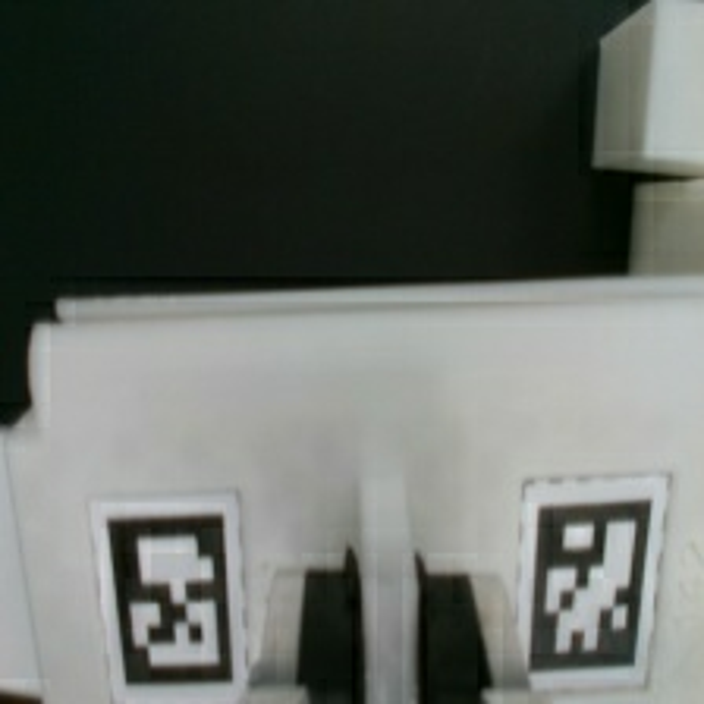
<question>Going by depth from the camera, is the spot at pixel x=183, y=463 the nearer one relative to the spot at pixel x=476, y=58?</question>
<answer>Yes</answer>
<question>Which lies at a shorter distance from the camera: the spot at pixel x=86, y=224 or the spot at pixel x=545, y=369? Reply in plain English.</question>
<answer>The spot at pixel x=545, y=369 is nearer.</answer>
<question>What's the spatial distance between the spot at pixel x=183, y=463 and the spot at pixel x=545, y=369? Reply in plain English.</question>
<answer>That's roughly 82 mm.</answer>
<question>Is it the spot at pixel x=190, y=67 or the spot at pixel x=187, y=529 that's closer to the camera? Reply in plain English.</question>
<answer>The spot at pixel x=187, y=529.</answer>
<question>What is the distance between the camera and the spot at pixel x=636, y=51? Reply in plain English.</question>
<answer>Around 123 mm.</answer>
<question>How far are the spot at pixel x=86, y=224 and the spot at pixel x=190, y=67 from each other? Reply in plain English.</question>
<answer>Estimated: 43 mm.</answer>
